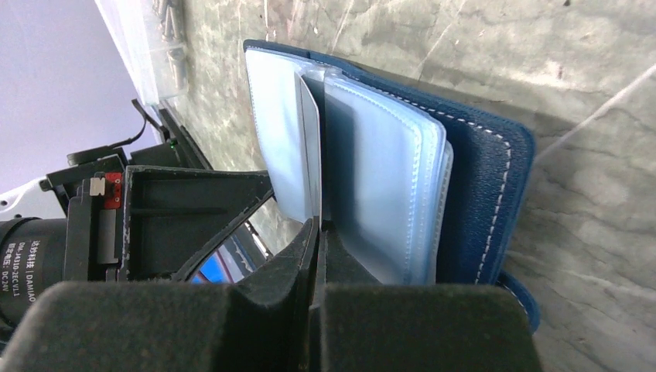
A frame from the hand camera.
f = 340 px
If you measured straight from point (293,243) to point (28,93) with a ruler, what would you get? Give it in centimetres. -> About 68.7 centimetres.
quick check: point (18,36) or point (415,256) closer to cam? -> Point (415,256) sits closer.
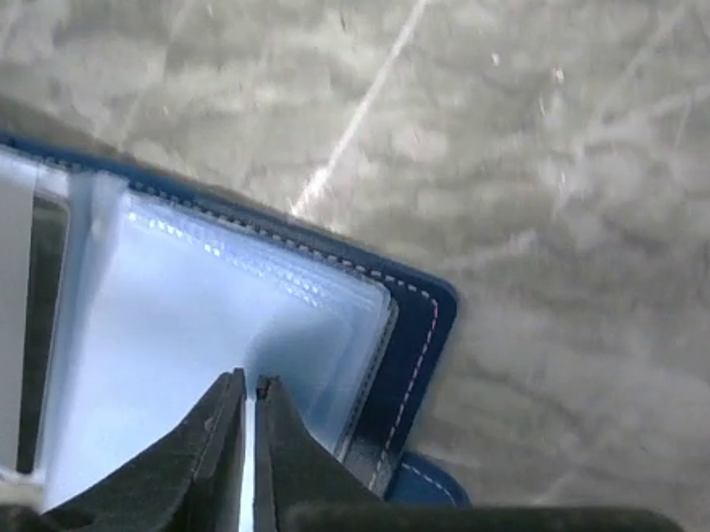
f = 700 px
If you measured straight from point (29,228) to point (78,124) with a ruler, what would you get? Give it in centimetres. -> About 2.5 centimetres.
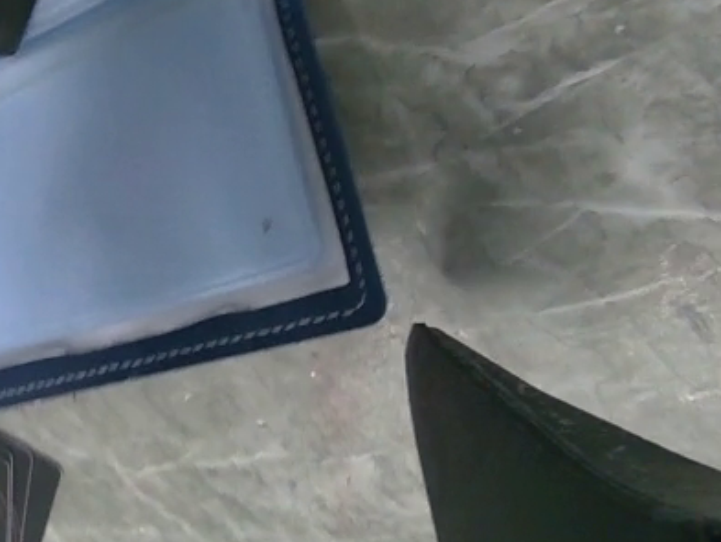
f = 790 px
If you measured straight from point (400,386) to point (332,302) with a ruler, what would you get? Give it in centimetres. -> About 4.3 centimetres.
